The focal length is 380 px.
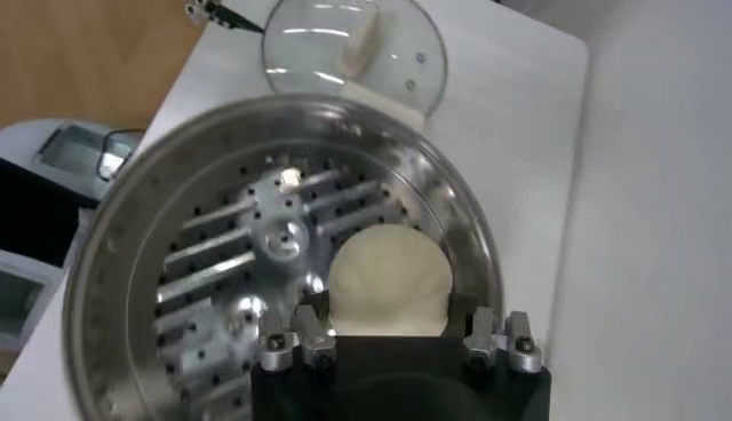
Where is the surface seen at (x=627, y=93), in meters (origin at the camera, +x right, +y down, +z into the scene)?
(0.369, -0.170, 0.533)

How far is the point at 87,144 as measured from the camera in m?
1.01

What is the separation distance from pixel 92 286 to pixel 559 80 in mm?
684

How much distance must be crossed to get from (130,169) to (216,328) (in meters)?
0.14

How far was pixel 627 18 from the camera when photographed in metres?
0.60

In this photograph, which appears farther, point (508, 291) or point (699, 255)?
point (508, 291)

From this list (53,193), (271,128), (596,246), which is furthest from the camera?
(53,193)

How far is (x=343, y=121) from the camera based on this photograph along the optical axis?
12.28 inches

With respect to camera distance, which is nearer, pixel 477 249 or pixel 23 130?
pixel 477 249

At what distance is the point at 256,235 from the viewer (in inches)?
13.02

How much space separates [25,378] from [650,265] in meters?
0.68

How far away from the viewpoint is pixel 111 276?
0.890 feet

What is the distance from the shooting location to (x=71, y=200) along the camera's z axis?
82.7cm

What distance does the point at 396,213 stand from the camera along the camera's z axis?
1.163ft

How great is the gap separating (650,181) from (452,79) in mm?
303

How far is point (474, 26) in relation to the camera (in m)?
0.62

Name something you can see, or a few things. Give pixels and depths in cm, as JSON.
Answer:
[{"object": "perforated tray", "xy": [230, 263], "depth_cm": 32.1}, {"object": "cream baozi", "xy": [388, 277], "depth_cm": 21.8}]

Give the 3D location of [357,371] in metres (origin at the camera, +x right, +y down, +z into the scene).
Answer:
(-0.005, 0.061, 0.144)
